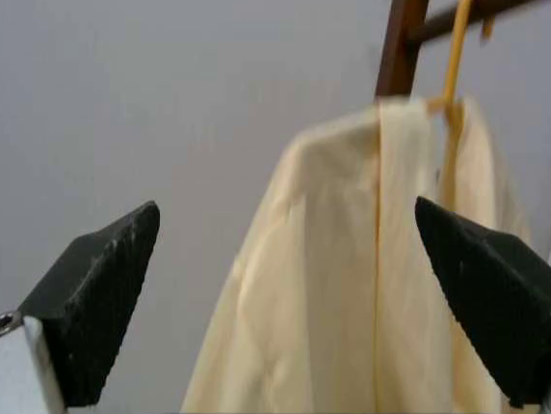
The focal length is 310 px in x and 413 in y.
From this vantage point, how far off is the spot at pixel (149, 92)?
Approximately 22.2 inches

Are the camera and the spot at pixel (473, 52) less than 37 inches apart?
Yes

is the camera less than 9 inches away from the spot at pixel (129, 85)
No

